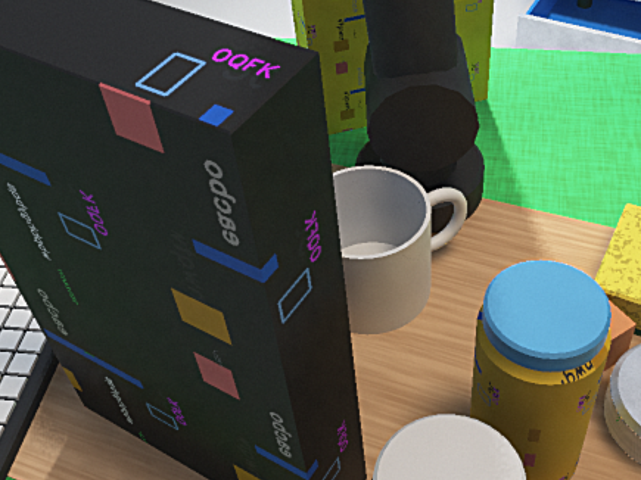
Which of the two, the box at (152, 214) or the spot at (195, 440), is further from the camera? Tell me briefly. The spot at (195, 440) sits farther back.
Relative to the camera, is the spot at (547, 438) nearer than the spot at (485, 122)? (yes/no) yes
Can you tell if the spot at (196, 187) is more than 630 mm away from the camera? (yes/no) no
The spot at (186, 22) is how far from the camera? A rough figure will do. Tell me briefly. The spot at (186, 22) sits about 306 mm away.
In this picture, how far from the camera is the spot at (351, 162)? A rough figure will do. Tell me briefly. It's about 724 mm away.
